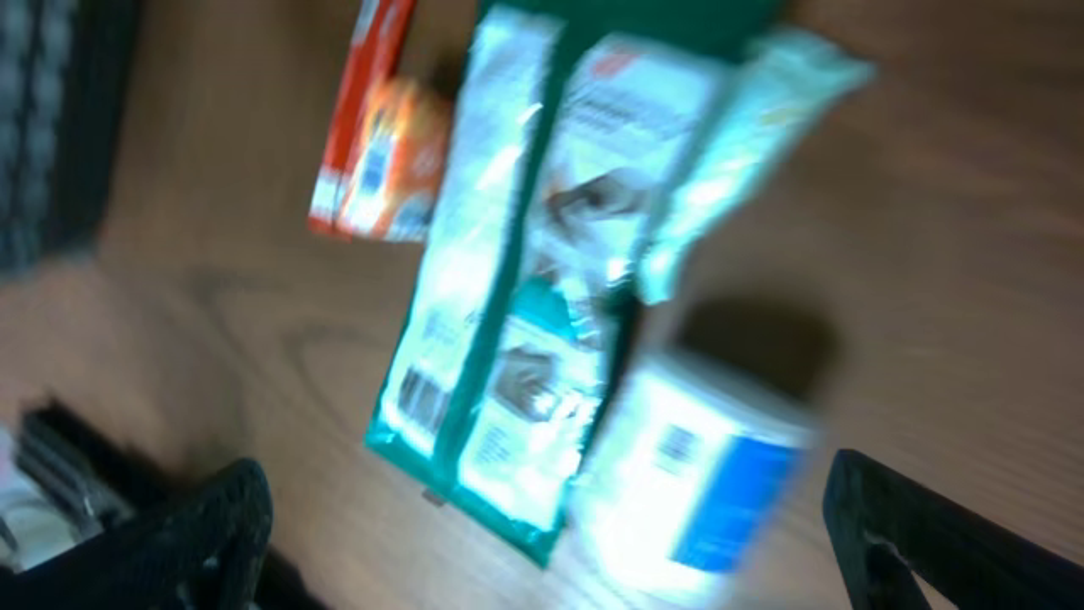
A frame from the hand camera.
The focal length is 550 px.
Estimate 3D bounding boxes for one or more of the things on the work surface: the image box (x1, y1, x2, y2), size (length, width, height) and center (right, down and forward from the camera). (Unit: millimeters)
1. green and white packet: [639, 27, 872, 305]; [136, 37, 38]; [81, -61, 243] mm

